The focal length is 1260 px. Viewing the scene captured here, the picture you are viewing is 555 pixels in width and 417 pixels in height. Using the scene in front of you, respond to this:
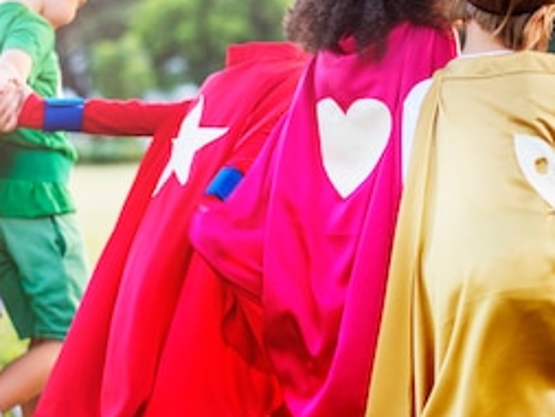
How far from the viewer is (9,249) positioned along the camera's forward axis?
3714mm

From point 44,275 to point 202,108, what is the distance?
90 cm

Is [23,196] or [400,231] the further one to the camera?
[23,196]

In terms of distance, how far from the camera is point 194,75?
29.5m

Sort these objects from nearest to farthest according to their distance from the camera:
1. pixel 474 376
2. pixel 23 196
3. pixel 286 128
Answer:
pixel 474 376 → pixel 286 128 → pixel 23 196

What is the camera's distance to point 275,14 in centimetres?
2857

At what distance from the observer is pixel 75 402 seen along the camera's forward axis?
298 centimetres

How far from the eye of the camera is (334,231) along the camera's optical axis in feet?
9.04

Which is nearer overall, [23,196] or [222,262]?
[222,262]

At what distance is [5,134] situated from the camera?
371 centimetres

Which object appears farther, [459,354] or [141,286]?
[141,286]

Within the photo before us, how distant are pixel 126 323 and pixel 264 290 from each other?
37 centimetres

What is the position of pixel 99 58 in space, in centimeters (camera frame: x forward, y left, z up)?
(2945, 416, 352)

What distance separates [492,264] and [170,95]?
27.7 m

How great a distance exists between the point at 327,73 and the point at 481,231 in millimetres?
570

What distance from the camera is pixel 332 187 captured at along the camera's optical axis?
279 centimetres

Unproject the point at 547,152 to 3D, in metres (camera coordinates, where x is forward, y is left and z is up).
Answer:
(2.59, -0.55, 0.11)

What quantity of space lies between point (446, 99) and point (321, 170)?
33cm

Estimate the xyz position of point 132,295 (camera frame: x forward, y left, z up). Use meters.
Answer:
(2.92, 0.34, -0.20)

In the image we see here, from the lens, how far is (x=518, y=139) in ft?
8.46

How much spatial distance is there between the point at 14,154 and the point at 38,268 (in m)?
0.35

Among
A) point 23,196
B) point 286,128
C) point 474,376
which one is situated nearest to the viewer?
point 474,376

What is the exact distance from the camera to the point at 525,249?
8.16 feet
